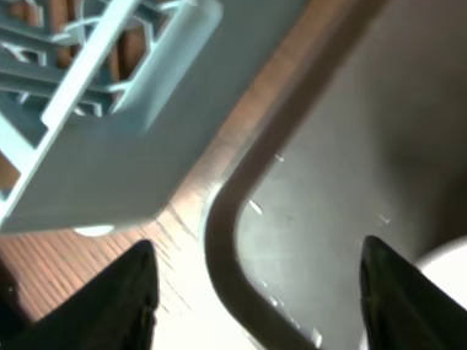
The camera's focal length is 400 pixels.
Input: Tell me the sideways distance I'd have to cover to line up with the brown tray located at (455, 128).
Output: Compared with the fingertips, the brown tray located at (455, 128) sits off to the side by 3.5 inches to the right.
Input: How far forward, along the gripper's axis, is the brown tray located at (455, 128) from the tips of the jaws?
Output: Along the gripper's pointing direction, the brown tray located at (455, 128) lies ahead of the fingertips by 3.4 inches.
